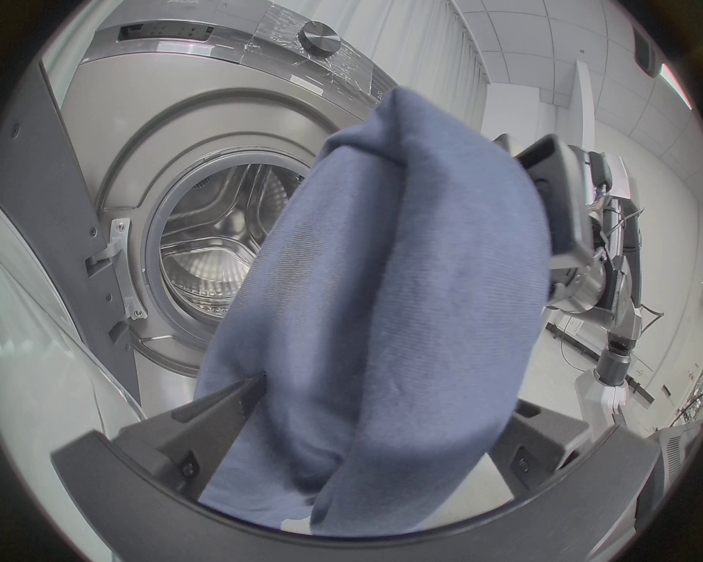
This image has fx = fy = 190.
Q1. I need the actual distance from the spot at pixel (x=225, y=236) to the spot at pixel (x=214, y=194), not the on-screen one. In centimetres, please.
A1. 11.5

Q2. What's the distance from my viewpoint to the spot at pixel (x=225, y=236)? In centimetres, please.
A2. 45.3

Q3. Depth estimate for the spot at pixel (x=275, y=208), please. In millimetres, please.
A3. 520

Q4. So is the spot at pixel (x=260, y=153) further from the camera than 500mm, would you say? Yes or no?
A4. No.

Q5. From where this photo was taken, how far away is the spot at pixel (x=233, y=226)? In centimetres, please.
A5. 45.5

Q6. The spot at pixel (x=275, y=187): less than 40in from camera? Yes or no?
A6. Yes.

